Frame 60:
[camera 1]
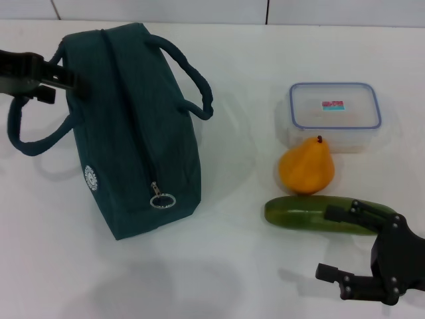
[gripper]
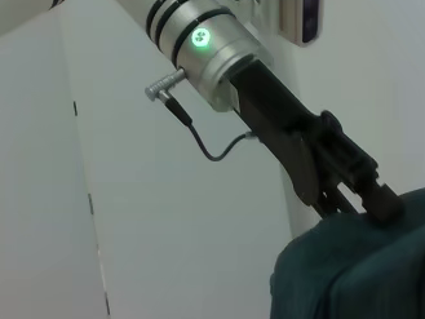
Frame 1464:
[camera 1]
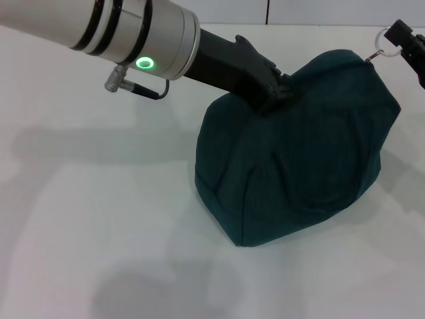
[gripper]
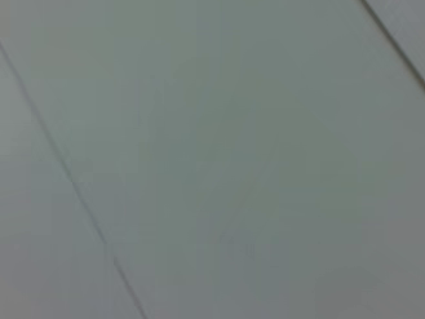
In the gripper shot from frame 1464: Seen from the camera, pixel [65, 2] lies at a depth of 0.7 m.
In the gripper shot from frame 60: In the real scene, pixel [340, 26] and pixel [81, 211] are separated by 0.6 m, point to point.
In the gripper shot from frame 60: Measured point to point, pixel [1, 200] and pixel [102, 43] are 0.3 m apart.
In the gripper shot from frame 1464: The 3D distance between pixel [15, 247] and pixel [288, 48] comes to 0.4 m.
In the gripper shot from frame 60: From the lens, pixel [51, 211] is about 1.4 m away.
